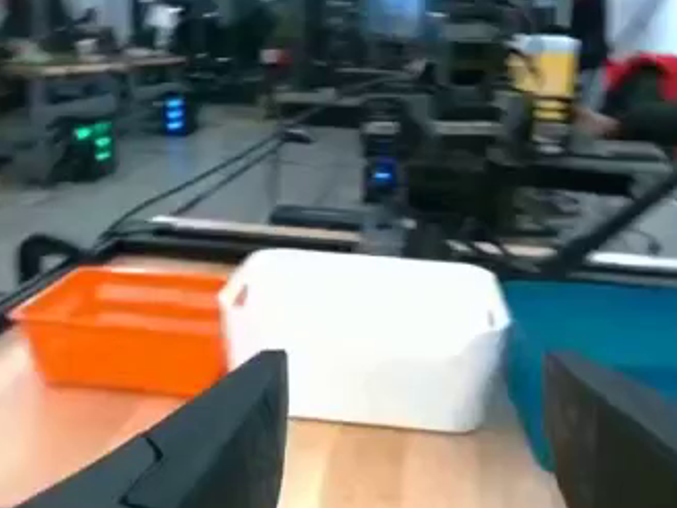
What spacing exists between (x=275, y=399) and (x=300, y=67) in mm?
1422

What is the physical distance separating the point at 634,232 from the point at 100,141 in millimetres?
4448

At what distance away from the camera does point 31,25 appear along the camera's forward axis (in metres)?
4.529

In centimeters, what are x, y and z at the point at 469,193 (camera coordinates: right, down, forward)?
(14.7, -6.8, 74.9)

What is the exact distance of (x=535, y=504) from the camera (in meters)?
0.382

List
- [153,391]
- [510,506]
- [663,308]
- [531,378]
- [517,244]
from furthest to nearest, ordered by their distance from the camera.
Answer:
[517,244]
[663,308]
[153,391]
[531,378]
[510,506]

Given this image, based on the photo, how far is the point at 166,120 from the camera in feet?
17.939

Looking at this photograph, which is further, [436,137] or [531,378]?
[436,137]

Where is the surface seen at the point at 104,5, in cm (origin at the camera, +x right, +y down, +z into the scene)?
(-180.7, -192.2, 517.0)

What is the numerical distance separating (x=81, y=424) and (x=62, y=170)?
178.74 inches

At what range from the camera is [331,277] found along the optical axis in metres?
0.562

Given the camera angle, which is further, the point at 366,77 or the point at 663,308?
the point at 366,77

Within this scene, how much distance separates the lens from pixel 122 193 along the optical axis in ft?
14.691

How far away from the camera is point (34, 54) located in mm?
4394

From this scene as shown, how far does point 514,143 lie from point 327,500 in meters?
0.340

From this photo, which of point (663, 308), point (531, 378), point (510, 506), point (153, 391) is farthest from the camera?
point (663, 308)

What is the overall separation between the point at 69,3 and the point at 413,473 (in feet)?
17.937

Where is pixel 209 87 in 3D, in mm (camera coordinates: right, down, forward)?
(-1040, -1343, 5419)

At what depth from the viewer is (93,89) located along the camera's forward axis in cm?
493.8

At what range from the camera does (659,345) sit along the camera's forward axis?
0.556 meters

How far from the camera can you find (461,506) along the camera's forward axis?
0.378m

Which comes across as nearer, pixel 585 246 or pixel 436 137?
pixel 436 137

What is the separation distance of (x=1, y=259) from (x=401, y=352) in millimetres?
3270
